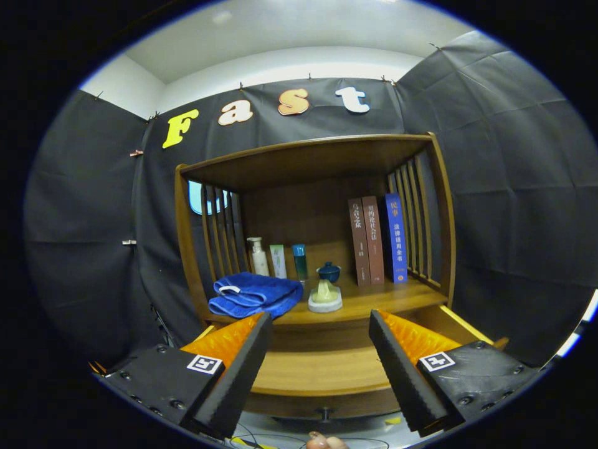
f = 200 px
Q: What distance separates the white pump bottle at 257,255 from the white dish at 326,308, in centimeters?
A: 32.2 centimeters
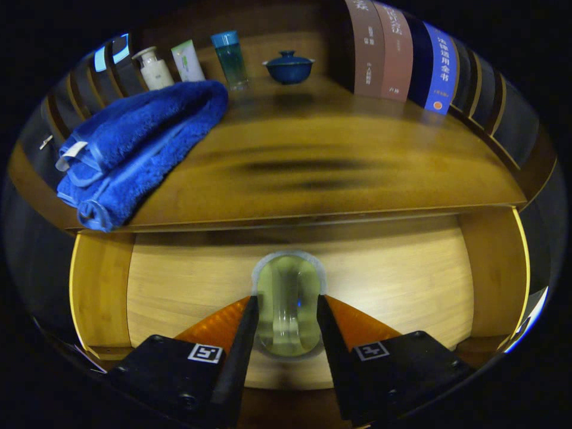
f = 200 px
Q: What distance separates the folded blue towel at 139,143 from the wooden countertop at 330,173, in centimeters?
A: 13.7 centimeters
